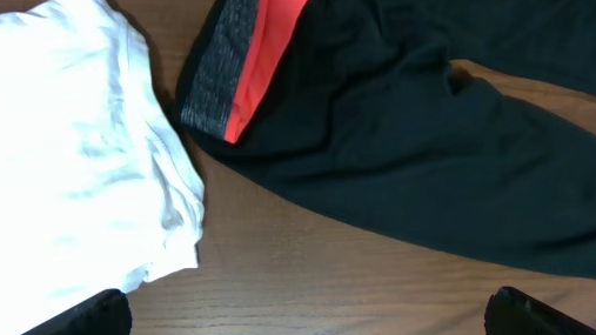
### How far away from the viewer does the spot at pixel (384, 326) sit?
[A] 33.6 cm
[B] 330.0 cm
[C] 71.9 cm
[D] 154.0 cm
A

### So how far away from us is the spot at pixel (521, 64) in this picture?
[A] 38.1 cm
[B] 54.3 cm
A

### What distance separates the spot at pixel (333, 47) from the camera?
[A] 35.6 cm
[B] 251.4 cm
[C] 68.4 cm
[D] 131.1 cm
A

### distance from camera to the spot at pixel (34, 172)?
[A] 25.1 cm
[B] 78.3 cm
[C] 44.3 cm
A

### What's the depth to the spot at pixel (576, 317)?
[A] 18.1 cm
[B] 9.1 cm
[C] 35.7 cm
C

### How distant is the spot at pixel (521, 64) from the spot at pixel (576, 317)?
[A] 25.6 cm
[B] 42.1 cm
A

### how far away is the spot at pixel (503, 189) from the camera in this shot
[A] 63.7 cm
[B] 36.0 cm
B

